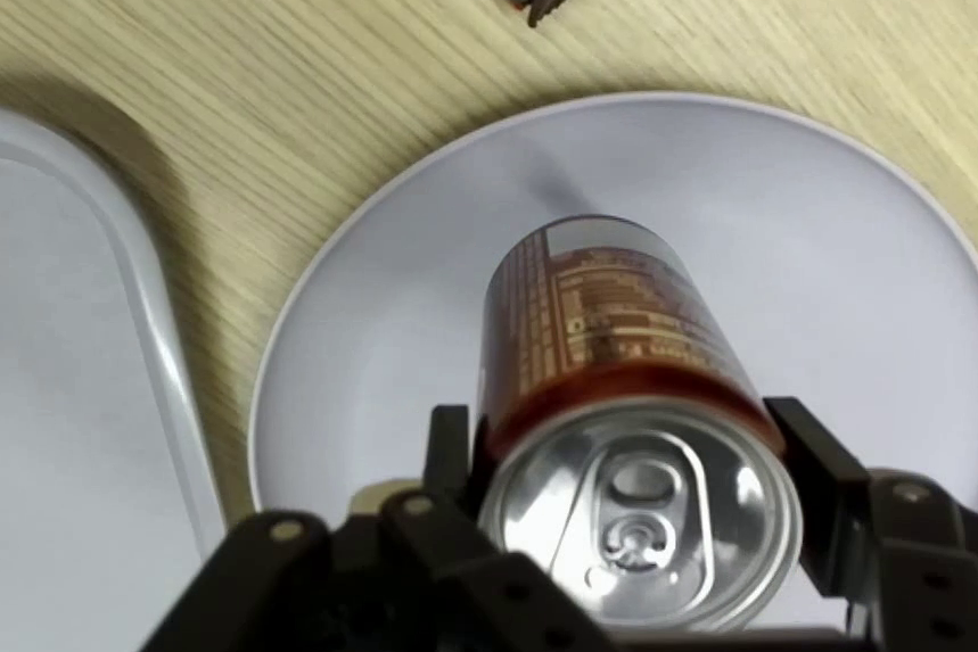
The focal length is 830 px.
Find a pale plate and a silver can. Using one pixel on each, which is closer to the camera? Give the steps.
Pale plate: at (837, 272), depth ≈ 27.5 cm
Silver can: at (640, 496), depth ≈ 14.3 cm
Comparison: 14.3 < 27.5
Closer: silver can
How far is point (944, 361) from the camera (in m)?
0.285
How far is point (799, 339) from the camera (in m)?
0.286
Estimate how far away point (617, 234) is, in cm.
19.6
